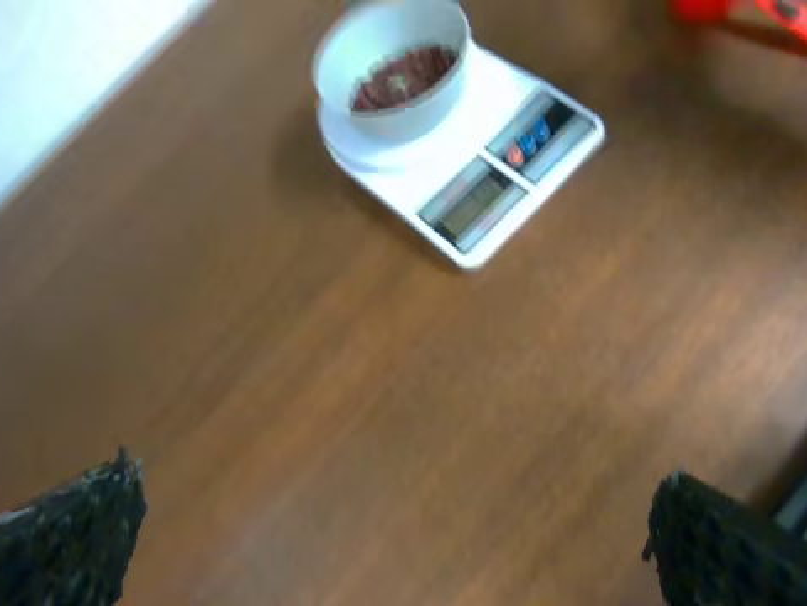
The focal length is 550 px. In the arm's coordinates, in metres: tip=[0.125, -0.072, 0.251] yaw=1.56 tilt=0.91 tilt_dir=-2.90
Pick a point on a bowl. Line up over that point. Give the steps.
Bowl: pixel (384, 27)
Where the gripper would land: (536, 529)
Gap right in the image ≈ -0.085 m
Gap up in the image ≈ 0.376 m
Image right, in the arm's axes = (cos(yaw), sin(yaw)) = (cos(1.56), sin(1.56)) = (0.011, 1.000)
Image up, in the arm's axes = (-sin(yaw), cos(yaw)) = (-1.000, 0.011)
Move = gap right · image right + gap up · image up = -0.085 · (0.011, 1.000) + 0.376 · (-1.000, 0.011) = (-0.377, -0.081) m
New position = tip + move = (0.125, -0.072) + (-0.377, -0.081) = (-0.252, -0.153) m
Length of the move = √((-0.377)² + (-0.081)²) = 0.386 m
Lined up to begin with (within 0.02 m)? 0.386 ≥ 0.02, so no
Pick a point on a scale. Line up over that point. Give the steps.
Scale: pixel (463, 179)
Where the gripper would land: (536, 529)
Gap right in the image ≈ -0.033 m
Gap up in the image ≈ 0.245 m
Image right, in the arm's axes = (cos(yaw), sin(yaw)) = (cos(1.56), sin(1.56)) = (0.011, 1.000)
Image up, in the arm's axes = (-sin(yaw), cos(yaw)) = (-1.000, 0.011)
Move = gap right · image right + gap up · image up = -0.033 · (0.011, 1.000) + 0.245 · (-1.000, 0.011) = (-0.245, -0.030) m
New position = tip + move = (0.125, -0.072) + (-0.245, -0.030) = (-0.120, -0.102) m
Length of the move = √((-0.245)² + (-0.030)²) = 0.247 m
Lined up to begin with (within 0.02 m)? 0.247 ≥ 0.02, so no
